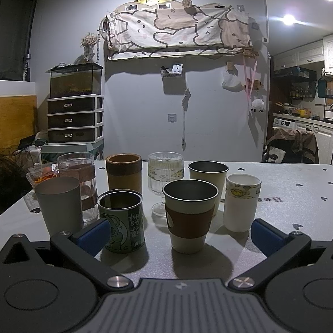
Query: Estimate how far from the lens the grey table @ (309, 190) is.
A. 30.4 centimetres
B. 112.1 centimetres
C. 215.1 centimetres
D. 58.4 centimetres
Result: D
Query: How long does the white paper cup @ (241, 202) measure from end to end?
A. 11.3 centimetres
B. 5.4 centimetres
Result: A
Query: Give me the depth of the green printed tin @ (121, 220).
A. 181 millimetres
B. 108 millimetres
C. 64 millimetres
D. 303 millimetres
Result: D
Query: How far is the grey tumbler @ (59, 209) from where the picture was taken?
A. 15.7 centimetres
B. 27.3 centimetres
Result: B
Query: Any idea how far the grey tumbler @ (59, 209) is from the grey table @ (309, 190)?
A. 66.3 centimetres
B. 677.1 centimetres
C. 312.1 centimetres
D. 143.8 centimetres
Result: A
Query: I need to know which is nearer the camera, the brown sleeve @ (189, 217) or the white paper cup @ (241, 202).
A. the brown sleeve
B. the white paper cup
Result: A
